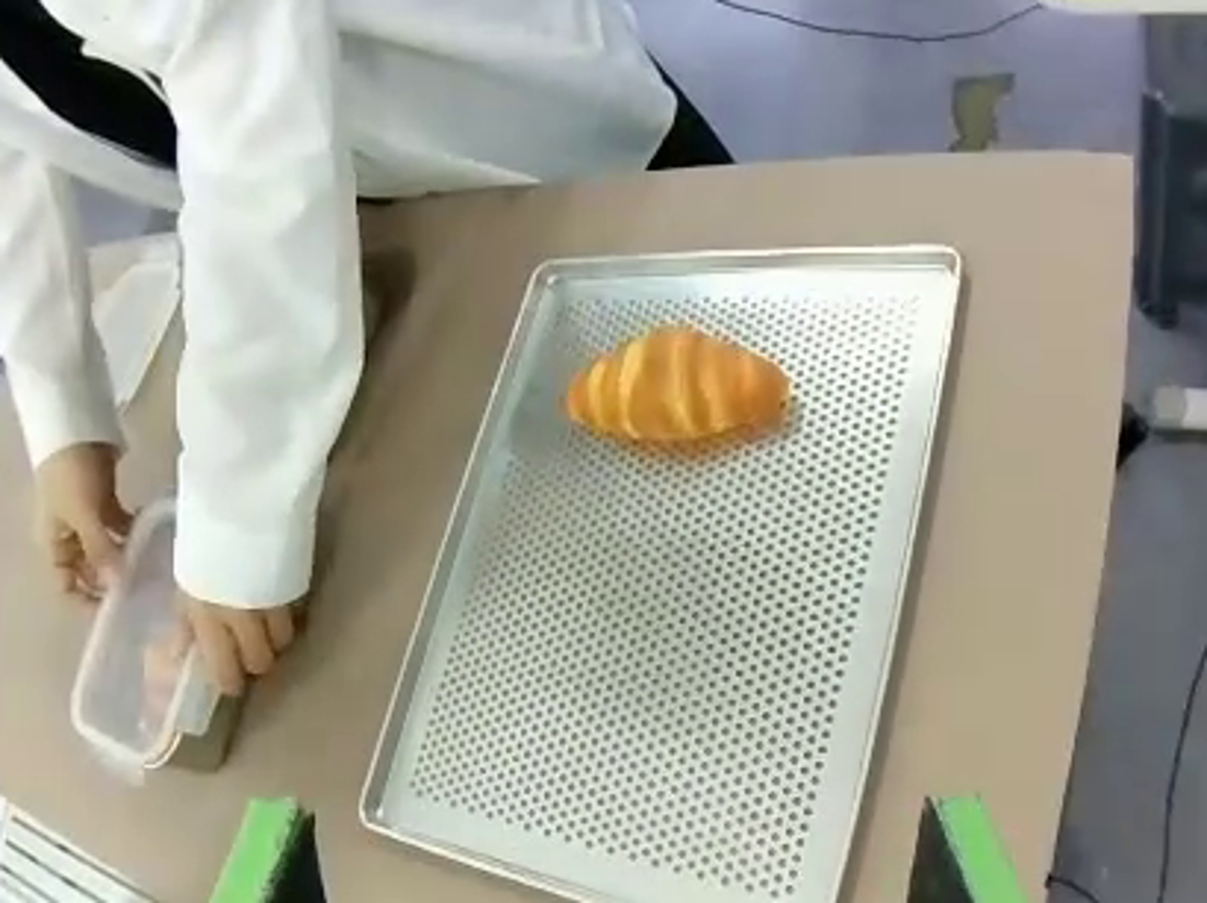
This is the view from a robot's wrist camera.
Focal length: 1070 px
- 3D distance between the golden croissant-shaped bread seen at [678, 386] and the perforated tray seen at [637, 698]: 18 centimeters
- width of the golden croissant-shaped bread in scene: 7 centimeters
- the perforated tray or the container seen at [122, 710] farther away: the container
